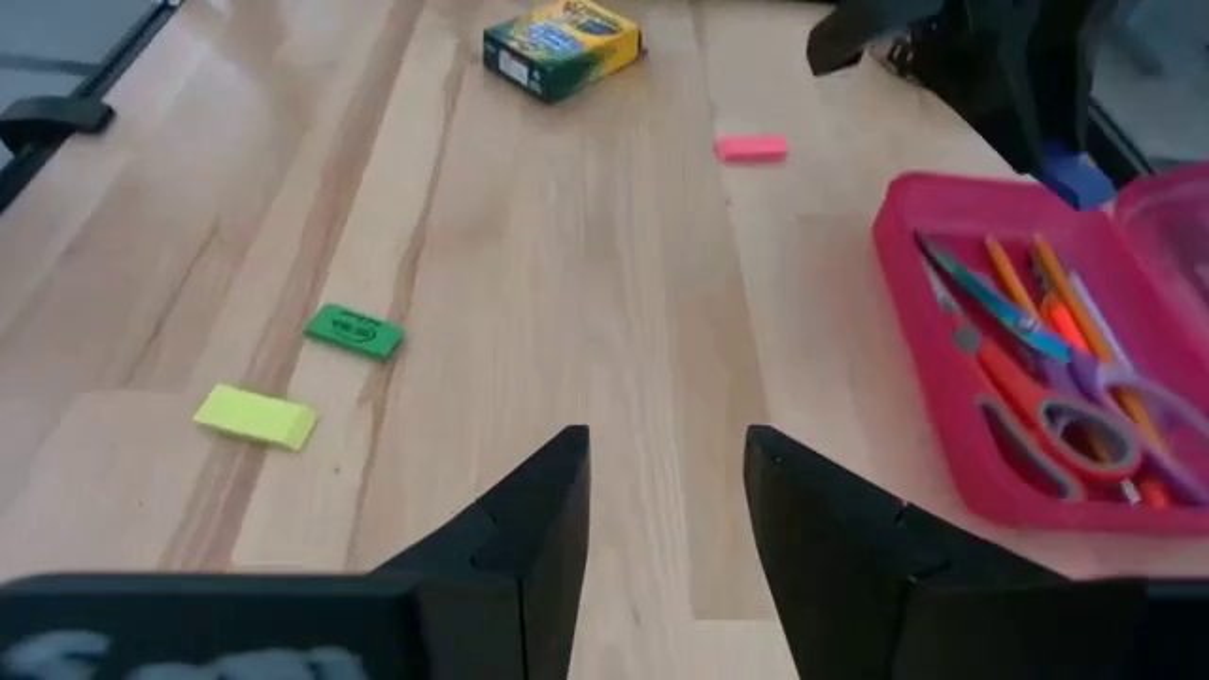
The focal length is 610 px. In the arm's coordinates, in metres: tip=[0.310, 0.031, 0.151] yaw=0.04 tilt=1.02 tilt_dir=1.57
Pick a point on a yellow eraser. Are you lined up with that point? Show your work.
Yellow eraser: at (274, 422)
Going straight down, the gripper lands at: (604, 648)
Gap right in the image ~ -0.149 m
Gap up in the image ~ 0.087 m
Image right, in the arm's axes = (cos(yaw), sin(yaw)) = (cos(0.04), sin(0.04)) = (0.999, 0.040)
Image up, in the arm's axes = (-sin(yaw), cos(yaw)) = (-0.040, 0.999)
Move = gap right * image right + gap up * image up = -0.149 * (0.999, 0.040) + 0.087 * (-0.040, 0.999) = (-0.152, 0.081) m
Target = tip + move = (0.310, 0.031) + (-0.152, 0.081) = (0.158, 0.112) m
Length of the move = sqrt((-0.152)**2 + 0.081**2) = 0.172 m
Lined up (within 0.02 m)? 0.172 >= 0.02, so no
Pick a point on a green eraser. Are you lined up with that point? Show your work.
Green eraser: at (342, 327)
Going straight down, the gripper lands at: (604, 648)
Gap right in the image ~ -0.133 m
Gap up in the image ~ 0.142 m
Image right, in the arm's axes = (cos(yaw), sin(yaw)) = (cos(0.04), sin(0.04)) = (0.999, 0.040)
Image up, in the arm's axes = (-sin(yaw), cos(yaw)) = (-0.040, 0.999)
Move = gap right * image right + gap up * image up = -0.133 * (0.999, 0.040) + 0.142 * (-0.040, 0.999) = (-0.139, 0.137) m
Target = tip + move = (0.310, 0.031) + (-0.139, 0.137) = (0.171, 0.168) m
Length of the move = sqrt((-0.139)**2 + 0.137**2) = 0.195 m
Lined up (within 0.02 m)? 0.195 >= 0.02, so no
